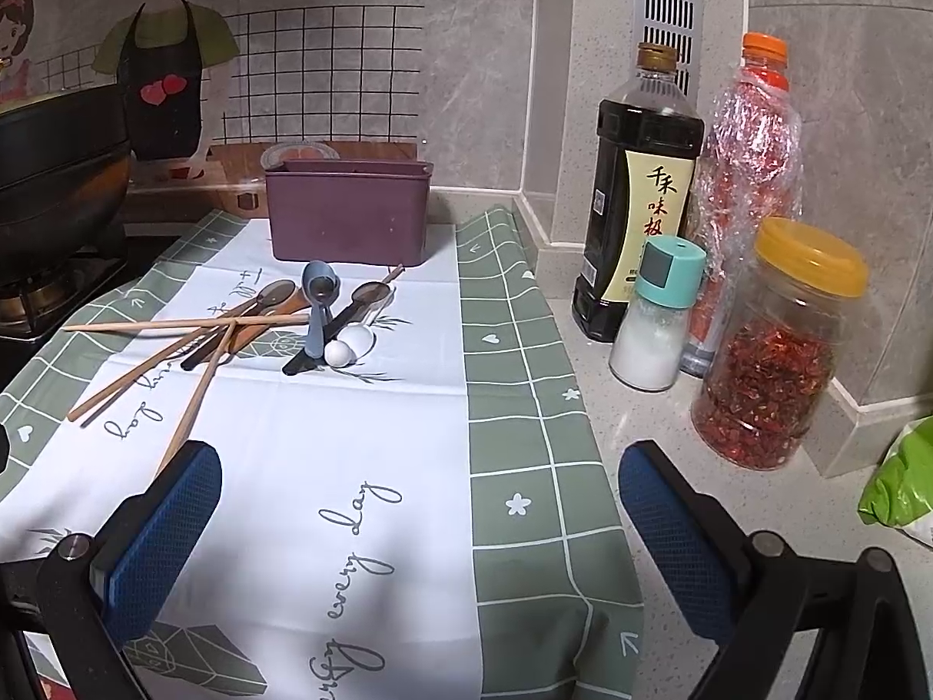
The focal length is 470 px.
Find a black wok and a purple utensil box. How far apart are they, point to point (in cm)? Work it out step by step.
Black wok: at (66, 150), depth ≈ 31.9 cm
Purple utensil box: at (330, 208), depth ≈ 50.3 cm
Gap across the image ≈ 22.1 cm
Depth gap = 50.3 − 31.9 = 18.4 cm
Straight-line distance = √(gap across the image² + depth gap²) = √(22.1² + 18.4²) = 28.8 cm
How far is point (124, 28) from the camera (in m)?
0.524
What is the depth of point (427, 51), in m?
0.553
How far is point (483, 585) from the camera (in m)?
0.195
